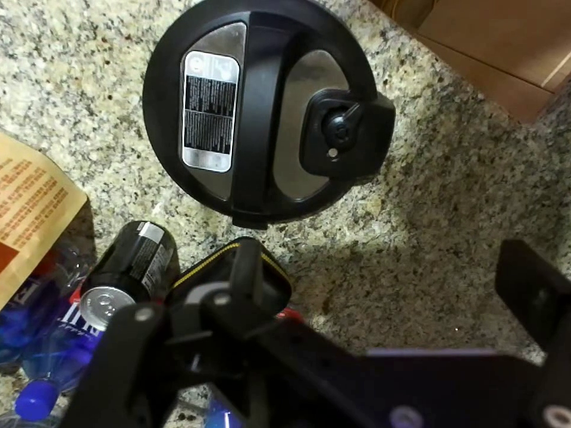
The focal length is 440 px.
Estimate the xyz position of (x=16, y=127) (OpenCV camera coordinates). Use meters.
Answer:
(-0.273, -0.088, 0.454)

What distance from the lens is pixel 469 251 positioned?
51.8 cm

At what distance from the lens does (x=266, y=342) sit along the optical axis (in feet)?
0.297

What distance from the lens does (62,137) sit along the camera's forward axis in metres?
0.458

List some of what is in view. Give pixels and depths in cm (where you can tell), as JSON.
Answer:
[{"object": "lid", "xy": [263, 119], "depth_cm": 39.0}, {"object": "brown paper bag", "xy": [513, 47]}]

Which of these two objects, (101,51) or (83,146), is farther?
(83,146)

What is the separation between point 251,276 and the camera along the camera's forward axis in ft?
0.427

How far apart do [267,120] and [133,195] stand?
192 millimetres

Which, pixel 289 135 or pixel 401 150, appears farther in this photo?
pixel 401 150

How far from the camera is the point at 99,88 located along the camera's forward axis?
1.426ft

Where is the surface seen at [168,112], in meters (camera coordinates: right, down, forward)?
(-0.106, -0.093, 0.401)

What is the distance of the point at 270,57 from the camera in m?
0.366

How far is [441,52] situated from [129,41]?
30.0 cm

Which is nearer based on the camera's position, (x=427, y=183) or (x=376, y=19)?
(x=376, y=19)

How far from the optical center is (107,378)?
88mm

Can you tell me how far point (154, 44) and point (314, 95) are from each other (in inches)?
6.30

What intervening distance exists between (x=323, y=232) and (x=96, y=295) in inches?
9.72

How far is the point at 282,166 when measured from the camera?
1.391 ft
